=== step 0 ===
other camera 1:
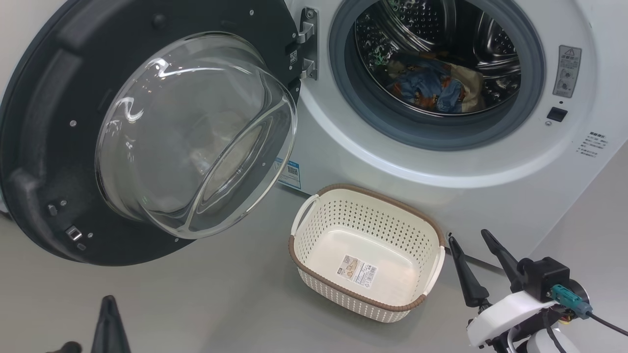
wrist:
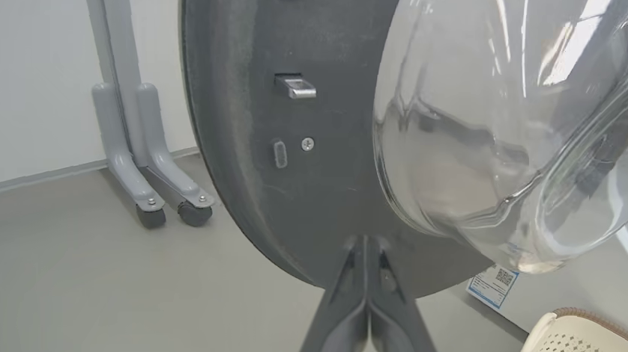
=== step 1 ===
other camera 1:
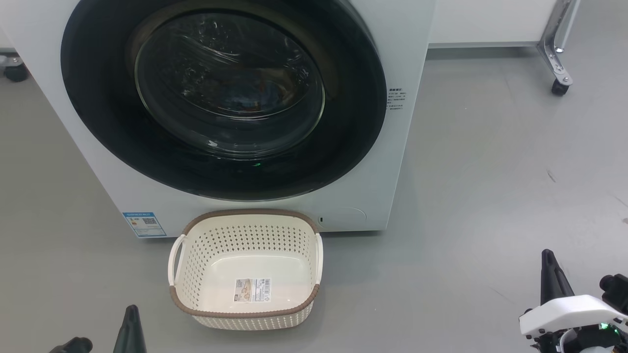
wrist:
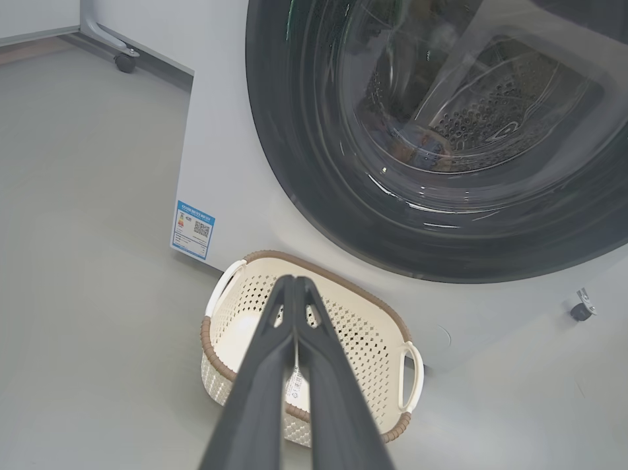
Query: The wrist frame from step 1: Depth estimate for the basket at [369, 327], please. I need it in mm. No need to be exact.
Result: 516
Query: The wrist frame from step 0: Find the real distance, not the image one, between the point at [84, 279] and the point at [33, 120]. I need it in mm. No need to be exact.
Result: 345
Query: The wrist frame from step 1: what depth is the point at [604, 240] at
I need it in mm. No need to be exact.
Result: 340
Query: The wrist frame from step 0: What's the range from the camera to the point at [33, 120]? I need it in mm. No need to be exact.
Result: 760
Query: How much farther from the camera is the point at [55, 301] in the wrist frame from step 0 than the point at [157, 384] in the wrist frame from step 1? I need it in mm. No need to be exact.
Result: 188
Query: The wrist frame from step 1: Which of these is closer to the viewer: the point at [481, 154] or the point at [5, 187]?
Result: point at [481, 154]
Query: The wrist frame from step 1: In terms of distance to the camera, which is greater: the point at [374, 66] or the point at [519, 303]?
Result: point at [519, 303]
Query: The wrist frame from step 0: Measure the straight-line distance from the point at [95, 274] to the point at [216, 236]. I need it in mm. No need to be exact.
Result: 208
